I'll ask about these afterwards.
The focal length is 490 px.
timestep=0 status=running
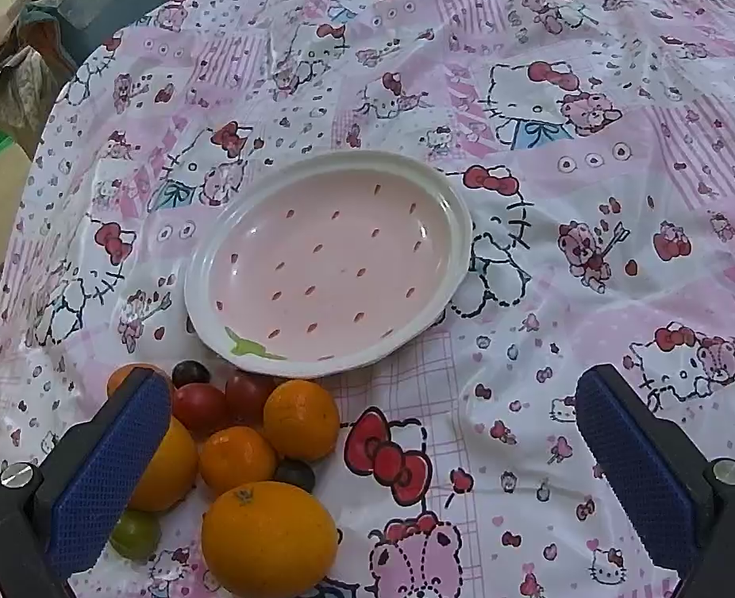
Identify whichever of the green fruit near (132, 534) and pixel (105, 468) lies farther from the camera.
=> the green fruit near (132, 534)
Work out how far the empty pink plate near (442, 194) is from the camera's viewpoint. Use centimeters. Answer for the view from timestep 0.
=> 33.5 centimeters
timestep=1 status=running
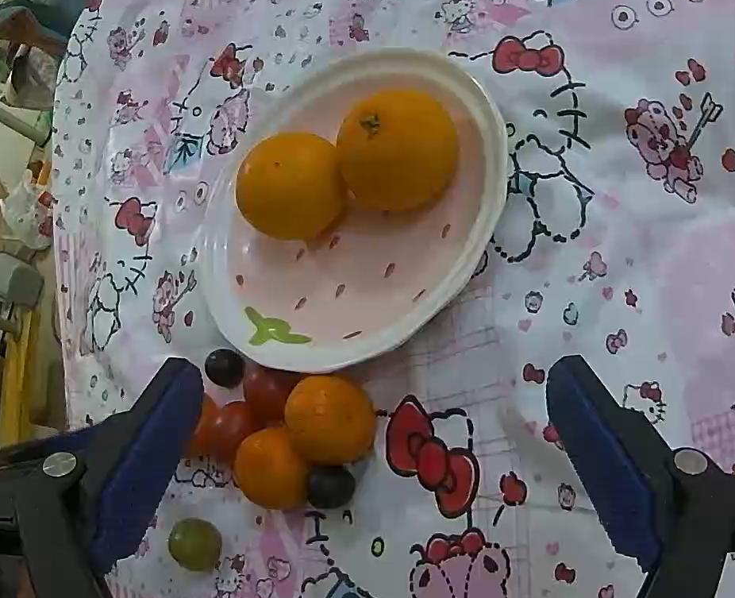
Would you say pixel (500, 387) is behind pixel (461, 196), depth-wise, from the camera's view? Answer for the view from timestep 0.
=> no
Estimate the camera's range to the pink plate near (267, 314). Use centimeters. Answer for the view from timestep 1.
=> 27.6 centimeters
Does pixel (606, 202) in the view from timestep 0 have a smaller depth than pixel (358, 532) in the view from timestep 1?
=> no
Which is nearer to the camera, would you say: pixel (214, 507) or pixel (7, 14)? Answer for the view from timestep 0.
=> pixel (214, 507)
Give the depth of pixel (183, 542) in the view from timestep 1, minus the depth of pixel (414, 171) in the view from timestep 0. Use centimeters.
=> -11.5 centimeters
